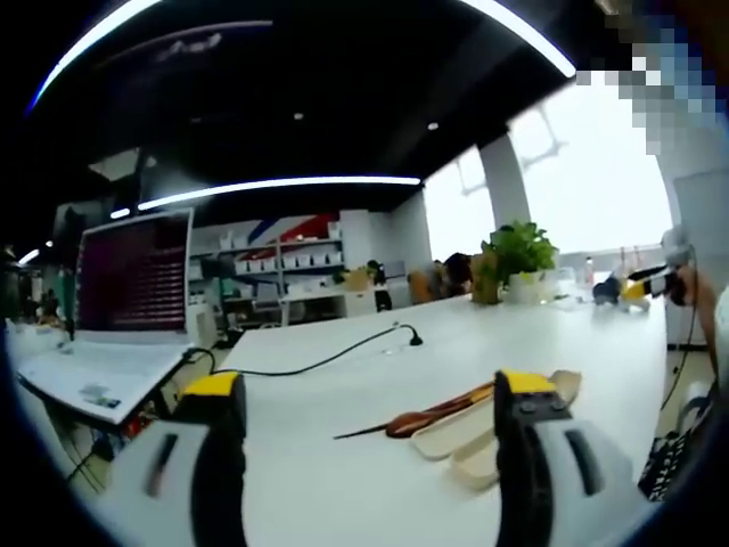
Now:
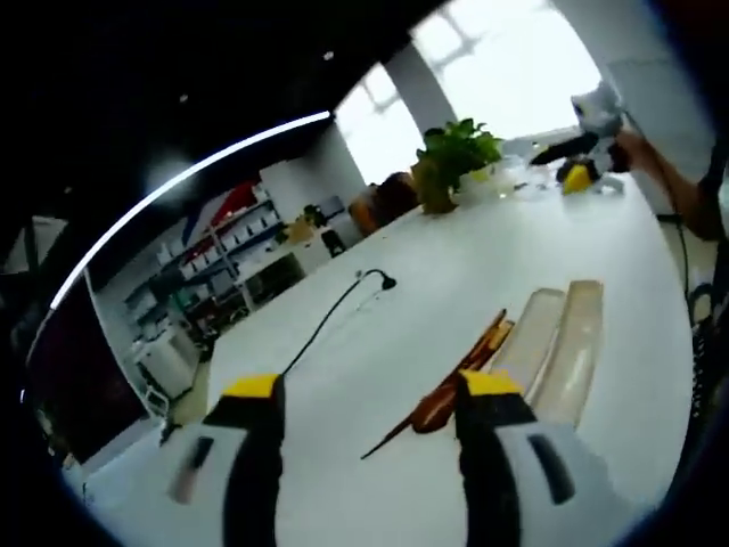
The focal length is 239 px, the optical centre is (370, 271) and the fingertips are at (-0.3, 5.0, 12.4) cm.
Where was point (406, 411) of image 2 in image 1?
[386, 421]
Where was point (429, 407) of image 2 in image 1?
[405, 422]
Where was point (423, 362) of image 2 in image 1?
[415, 396]
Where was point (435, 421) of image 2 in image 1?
[404, 432]
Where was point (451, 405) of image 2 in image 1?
[421, 425]
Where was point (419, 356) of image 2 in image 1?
[415, 392]
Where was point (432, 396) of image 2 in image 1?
[411, 415]
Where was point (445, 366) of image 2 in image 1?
[431, 403]
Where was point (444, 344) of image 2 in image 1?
[436, 389]
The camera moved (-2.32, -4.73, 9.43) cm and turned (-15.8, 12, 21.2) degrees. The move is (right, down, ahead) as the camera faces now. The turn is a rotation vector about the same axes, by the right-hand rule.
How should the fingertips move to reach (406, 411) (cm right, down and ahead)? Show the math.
Same point in image 1: (386, 421)
Lens distortion: large, but it has little effect on this depth
With the camera's turn undone = (386, 421) rotated by (15.8, -12, -21.2) degrees = (373, 336)
Shift in y = 336 - 411 = -75 px
Pixels from centre = 336 - 271 = 65 px
Depth = (focal length * move down - pixels from centre * move ahead) / shift = (239 * (-4.73) - 65 * 9.43) / (-75) = (-1130.47 - 612.95) / (-75) = -1743.42 / (-75) = 23.2 cm
Right of the camera: about 4.0 cm
Down from the camera: about 15.7 cm
Offset = (right, down, depth) - fingertips = (4.0, 15.7, 23.2) - (-0.3, 5.0, 12.4) = (4.3, 10.7, 10.8) cm
If I closed now, would that point be between the fingertips? no
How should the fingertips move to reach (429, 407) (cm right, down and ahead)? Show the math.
Same point in image 1: (405, 422)
Lens distortion: large, but it has little effect on this depth
With the camera's turn undone = (405, 422) rotated by (15.8, -12, -21.2) degrees = (388, 330)
Shift in y = 330 - 407 = -77 px
Pixels from centre = 330 - 271 = 59 px
Depth = (focal length * move down - pixels from centre * move ahead) / shift = (239 * (-4.73) - 59 * 9.43) / (-77) = (-1130.47 - 556.37) / (-77) = -1686.84 / (-77) = 21.9 cm
Right of the camera: about 6.3 cm
Down from the camera: about 14.4 cm
Offset = (right, down, depth) - fingertips = (6.3, 14.4, 21.9) - (-0.3, 5.0, 12.4) = (6.6, 9.4, 9.5) cm
If I closed now, would that point be between the fingertips? no
